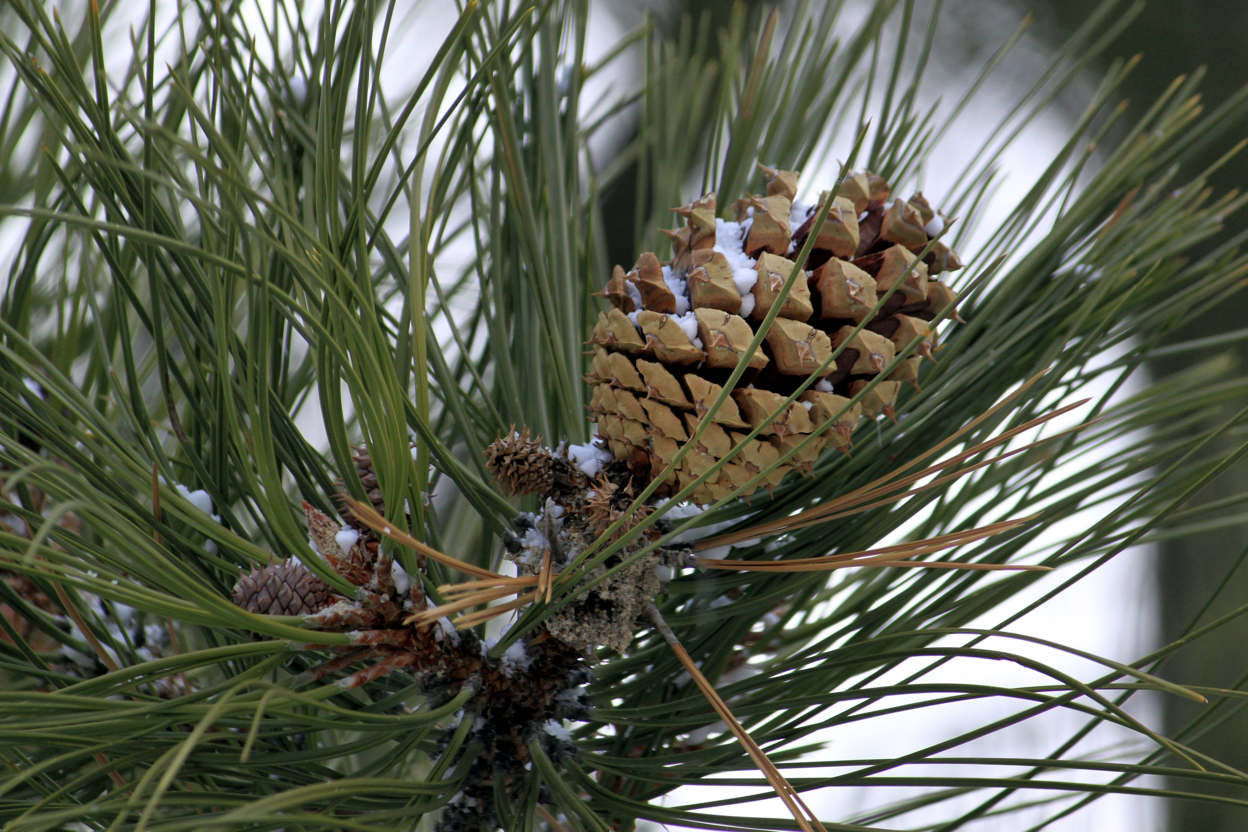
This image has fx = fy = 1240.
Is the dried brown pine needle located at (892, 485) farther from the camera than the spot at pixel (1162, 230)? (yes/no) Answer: No.
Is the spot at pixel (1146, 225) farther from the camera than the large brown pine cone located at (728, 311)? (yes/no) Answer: Yes.
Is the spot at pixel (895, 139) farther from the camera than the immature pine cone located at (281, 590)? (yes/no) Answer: Yes.
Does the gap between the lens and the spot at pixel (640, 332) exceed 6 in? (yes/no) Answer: Yes.
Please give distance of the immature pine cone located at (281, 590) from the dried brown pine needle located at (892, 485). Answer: Approx. 135 mm.
